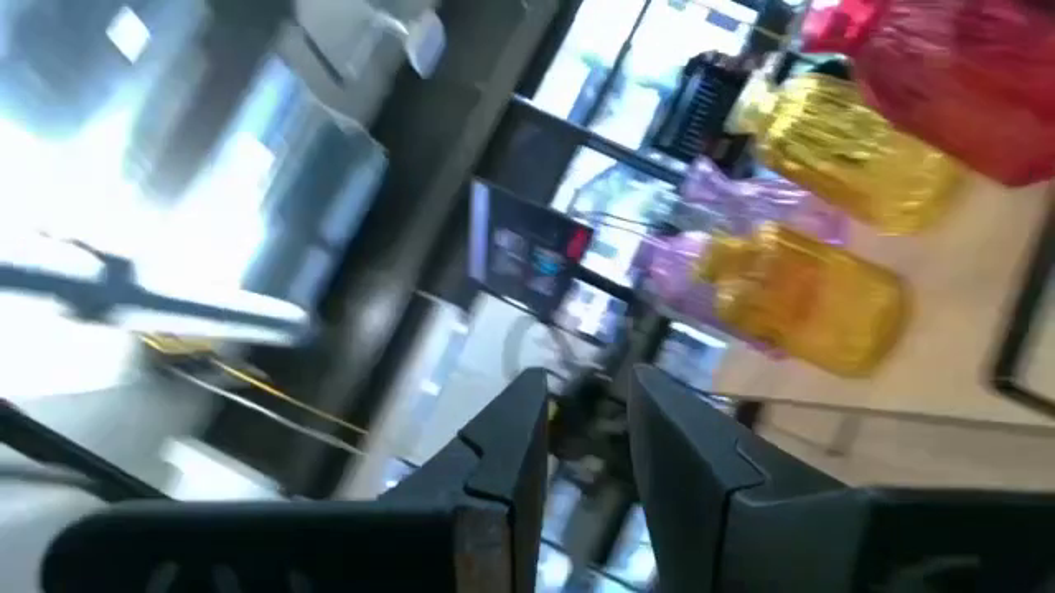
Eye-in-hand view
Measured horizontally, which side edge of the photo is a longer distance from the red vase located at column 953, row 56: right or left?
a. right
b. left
b.
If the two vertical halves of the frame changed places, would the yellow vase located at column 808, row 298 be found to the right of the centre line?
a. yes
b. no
b.
